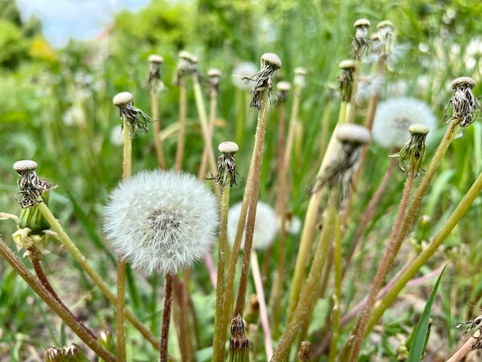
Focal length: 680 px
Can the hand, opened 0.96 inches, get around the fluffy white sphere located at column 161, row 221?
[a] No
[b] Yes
[a]
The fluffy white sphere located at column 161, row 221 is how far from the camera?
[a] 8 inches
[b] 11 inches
[b]
